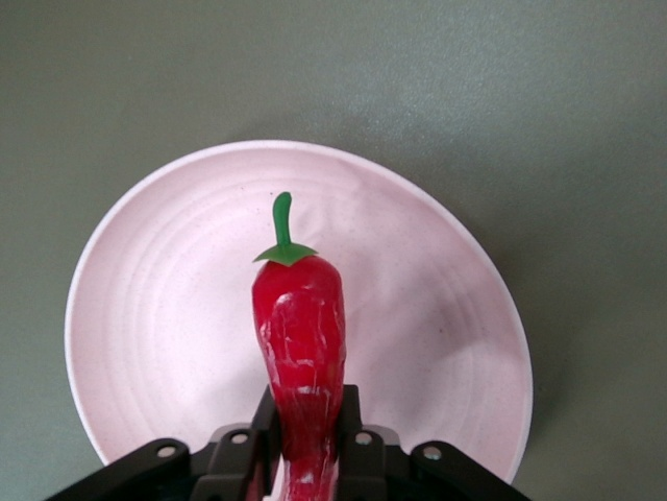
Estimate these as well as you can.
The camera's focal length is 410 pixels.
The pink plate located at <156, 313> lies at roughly 18.8 centimetres from the camera.
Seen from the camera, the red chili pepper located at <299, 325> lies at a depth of 12.2 centimetres.
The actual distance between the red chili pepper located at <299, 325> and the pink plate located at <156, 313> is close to 9.9 centimetres.
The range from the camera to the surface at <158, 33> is 17.0 centimetres.
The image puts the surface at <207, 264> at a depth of 17.9 centimetres.
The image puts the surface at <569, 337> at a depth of 16.6 centimetres.
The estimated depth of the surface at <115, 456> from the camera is 19.4 centimetres.
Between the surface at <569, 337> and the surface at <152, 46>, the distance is 21.5 centimetres.
